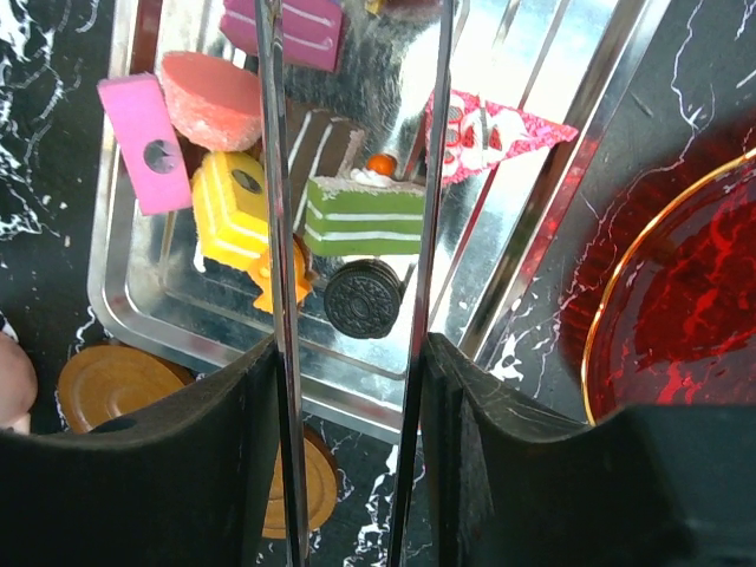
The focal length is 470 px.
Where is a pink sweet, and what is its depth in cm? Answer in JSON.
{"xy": [132, 99], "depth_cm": 21.9}
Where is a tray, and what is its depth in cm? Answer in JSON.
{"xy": [558, 59], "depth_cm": 23.1}
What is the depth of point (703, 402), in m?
0.28
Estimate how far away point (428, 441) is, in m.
0.12
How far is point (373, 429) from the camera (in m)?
0.31
